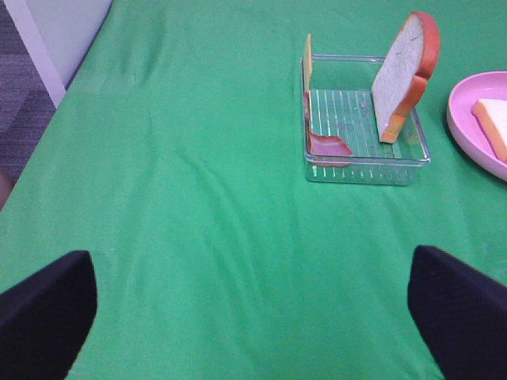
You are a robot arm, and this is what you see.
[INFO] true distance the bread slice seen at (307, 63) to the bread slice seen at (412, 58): 12.7 centimeters
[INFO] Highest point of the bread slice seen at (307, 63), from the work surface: 7.9 centimeters
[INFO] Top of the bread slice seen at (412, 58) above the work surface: 13.8 centimeters
